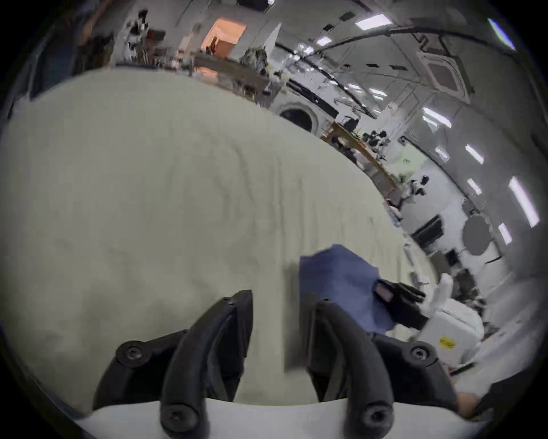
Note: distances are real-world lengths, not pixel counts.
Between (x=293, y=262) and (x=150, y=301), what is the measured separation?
0.569 ft

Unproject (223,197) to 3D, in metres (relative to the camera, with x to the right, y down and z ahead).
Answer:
(-0.069, -0.031, 0.212)

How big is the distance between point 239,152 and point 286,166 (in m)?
0.128

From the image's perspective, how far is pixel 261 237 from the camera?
0.210 metres

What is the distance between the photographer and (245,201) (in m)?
0.232

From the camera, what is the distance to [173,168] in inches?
7.41

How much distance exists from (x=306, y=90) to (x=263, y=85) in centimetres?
41.5

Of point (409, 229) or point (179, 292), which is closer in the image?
point (179, 292)

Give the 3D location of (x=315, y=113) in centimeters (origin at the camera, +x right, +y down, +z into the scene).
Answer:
(38.3, -97.6, 126.4)

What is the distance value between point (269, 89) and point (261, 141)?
1.418 meters

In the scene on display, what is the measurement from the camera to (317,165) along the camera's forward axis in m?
0.538

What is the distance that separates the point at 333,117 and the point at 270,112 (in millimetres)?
892

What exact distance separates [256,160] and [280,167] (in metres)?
0.064

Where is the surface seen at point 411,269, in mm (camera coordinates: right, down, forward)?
(612, 220, 533)

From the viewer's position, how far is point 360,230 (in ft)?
1.353

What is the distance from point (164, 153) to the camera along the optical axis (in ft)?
0.628

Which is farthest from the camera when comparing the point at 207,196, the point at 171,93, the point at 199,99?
the point at 199,99

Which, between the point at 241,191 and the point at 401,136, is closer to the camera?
the point at 241,191

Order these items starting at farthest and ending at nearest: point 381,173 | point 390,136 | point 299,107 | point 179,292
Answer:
point 390,136 > point 381,173 > point 299,107 > point 179,292

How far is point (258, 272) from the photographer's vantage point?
0.175 m

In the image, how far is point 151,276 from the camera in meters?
0.110

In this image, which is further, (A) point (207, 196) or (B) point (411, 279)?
(B) point (411, 279)

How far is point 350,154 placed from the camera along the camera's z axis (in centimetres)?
402.9
